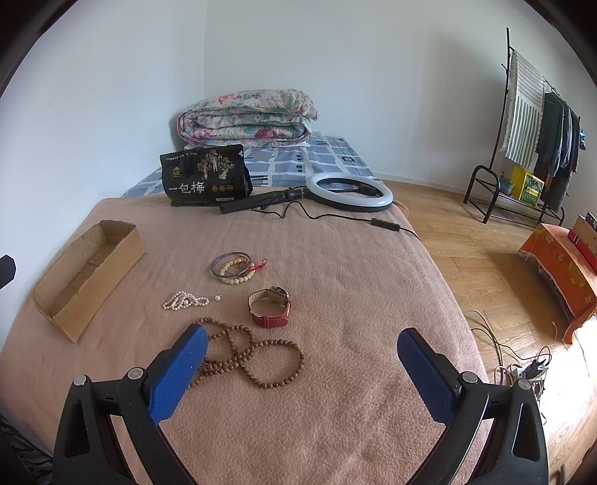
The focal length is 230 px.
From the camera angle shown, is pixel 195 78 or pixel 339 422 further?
pixel 195 78

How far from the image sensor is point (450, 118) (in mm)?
1281

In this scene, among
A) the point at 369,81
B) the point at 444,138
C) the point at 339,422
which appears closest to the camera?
the point at 339,422

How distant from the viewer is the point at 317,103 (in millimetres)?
1333

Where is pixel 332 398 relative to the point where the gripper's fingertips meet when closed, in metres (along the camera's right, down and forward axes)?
(0.035, 0.120, 0.094)

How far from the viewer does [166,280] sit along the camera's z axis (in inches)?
13.72

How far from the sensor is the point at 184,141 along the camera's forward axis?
1.14 m

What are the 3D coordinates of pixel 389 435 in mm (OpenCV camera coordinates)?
(98, 195, 185)

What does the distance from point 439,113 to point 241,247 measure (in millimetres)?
1844

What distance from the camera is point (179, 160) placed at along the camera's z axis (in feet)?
1.59

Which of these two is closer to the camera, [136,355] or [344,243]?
[136,355]

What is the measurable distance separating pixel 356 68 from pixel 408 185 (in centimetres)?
100.6

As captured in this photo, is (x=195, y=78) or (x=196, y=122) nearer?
(x=196, y=122)

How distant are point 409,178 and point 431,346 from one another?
5.767 feet

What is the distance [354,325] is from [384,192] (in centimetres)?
46.2

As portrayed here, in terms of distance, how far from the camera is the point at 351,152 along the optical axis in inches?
43.81

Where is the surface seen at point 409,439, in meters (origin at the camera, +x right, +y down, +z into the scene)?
(0.122, 0.203, 0.177)

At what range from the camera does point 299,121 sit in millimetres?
1015

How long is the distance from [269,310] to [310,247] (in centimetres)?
16.4

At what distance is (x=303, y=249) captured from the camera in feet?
1.41

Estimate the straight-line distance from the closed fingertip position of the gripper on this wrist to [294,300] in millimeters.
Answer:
206

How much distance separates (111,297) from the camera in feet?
1.00

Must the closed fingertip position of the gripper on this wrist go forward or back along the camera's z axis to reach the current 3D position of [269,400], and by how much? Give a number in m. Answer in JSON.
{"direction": "forward", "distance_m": 0.091}

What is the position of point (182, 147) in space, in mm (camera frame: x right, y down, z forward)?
(-709, -674, 1125)

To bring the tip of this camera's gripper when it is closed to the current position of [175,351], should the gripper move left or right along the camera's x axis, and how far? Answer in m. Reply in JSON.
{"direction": "left", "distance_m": 0.054}

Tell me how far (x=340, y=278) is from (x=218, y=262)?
0.21m

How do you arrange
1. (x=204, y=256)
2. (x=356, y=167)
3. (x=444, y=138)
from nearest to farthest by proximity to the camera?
(x=204, y=256)
(x=356, y=167)
(x=444, y=138)
